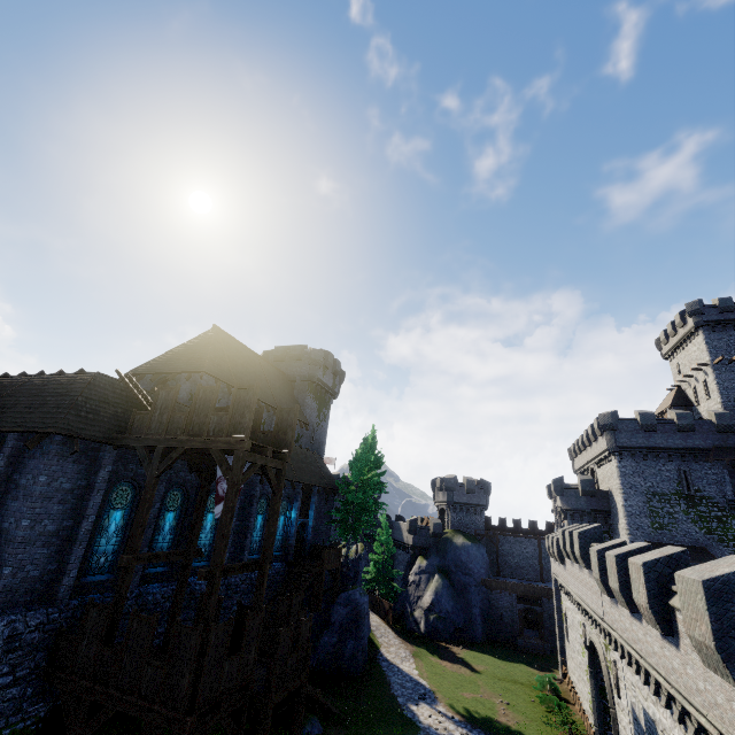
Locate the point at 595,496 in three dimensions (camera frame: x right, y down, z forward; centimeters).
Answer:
(2446, 1386, 3944)

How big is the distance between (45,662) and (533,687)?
33.4 meters

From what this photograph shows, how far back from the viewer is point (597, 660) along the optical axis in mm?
22141

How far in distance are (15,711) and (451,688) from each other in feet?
92.2

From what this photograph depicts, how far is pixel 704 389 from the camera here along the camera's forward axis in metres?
42.9

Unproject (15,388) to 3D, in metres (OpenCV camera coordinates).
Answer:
(-16.91, 1.02, 17.66)

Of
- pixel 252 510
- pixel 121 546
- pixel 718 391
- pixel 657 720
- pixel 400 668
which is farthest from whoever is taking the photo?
pixel 718 391

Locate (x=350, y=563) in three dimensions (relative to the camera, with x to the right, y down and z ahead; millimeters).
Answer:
(-1616, 18998, 35656)

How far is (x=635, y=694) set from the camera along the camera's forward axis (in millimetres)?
15023

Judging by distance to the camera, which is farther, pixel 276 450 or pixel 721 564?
pixel 276 450

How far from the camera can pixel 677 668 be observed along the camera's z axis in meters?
10.1

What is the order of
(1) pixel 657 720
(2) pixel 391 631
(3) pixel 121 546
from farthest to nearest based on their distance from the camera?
(2) pixel 391 631 → (3) pixel 121 546 → (1) pixel 657 720

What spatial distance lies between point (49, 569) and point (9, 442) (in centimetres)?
503

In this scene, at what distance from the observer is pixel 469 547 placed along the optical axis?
45.5 metres

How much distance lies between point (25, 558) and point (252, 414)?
30.3ft

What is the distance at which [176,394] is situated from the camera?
604 inches

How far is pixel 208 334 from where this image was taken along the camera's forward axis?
2953 centimetres

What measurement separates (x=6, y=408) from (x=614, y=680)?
30295 millimetres

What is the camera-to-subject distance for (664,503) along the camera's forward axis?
112ft

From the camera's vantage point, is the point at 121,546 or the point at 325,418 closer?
the point at 121,546

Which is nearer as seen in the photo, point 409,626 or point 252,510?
point 252,510

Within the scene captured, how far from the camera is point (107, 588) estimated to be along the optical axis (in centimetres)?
1561

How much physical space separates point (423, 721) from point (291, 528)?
1490 cm
